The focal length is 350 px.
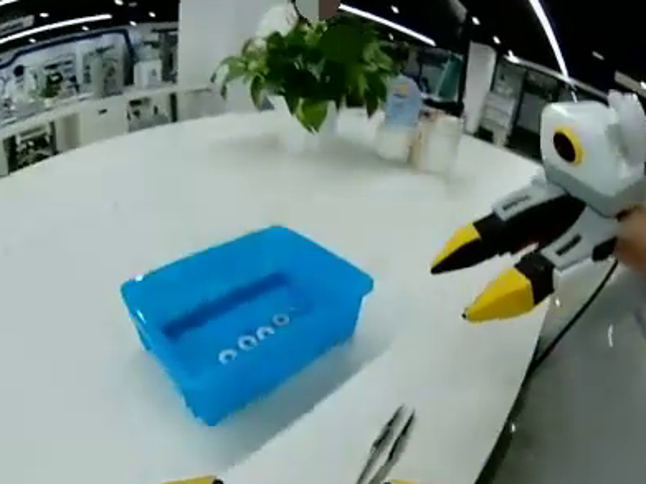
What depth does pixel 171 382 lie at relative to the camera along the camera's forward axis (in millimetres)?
227

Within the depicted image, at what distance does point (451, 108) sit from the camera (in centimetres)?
195.4

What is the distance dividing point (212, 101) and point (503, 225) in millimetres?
3249

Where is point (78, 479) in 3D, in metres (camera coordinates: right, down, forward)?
(-0.157, 0.141, 0.141)

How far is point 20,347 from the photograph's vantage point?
0.22 meters

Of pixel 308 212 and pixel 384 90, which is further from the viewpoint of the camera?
pixel 384 90

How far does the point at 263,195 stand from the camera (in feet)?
1.78

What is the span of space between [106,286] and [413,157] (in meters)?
0.68

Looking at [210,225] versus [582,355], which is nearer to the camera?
[582,355]

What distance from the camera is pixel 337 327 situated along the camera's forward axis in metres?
0.27

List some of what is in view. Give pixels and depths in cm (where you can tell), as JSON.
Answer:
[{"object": "tabletop", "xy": [9, 379]}, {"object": "tweezers", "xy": [369, 474], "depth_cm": 18.2}]

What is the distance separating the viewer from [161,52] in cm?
457.6

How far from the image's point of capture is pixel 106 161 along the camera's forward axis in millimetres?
705

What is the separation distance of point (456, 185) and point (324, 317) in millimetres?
620

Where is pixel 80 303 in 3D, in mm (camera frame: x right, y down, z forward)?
(-245, 50, 287)

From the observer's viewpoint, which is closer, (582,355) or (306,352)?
(306,352)

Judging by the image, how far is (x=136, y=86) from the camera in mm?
2929

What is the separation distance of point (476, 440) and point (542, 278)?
0.13 metres
